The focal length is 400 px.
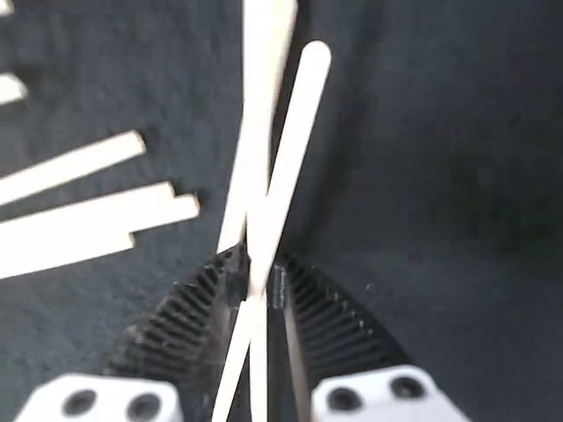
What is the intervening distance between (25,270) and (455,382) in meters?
0.177

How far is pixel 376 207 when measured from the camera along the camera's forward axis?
13.6 cm

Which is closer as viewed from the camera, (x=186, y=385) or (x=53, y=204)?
(x=186, y=385)

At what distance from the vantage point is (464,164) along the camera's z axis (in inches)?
5.04

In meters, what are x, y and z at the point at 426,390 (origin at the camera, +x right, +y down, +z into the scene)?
(0.029, 0.035, 0.077)

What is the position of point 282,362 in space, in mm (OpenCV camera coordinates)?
(3, 68, 173)

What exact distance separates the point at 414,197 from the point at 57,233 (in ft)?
0.385

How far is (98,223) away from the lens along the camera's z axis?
0.127 metres

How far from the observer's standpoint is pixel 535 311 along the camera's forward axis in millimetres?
157

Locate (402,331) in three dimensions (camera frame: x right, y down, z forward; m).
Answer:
(0.051, 0.051, 0.163)

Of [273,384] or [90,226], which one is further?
[273,384]

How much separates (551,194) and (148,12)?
135 millimetres

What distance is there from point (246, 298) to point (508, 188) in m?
0.093

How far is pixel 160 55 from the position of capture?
4.08 inches

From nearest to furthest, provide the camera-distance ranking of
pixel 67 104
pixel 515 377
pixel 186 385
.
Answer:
pixel 186 385, pixel 67 104, pixel 515 377

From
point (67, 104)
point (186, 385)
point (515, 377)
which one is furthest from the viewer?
point (515, 377)

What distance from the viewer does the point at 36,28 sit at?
101 millimetres

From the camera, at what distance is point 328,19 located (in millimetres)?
108

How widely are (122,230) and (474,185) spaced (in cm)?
11.5

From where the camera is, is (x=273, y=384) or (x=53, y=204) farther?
(x=273, y=384)

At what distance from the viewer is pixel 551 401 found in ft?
0.592

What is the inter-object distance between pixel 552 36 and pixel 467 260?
0.076m

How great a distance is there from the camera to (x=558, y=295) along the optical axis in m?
0.153
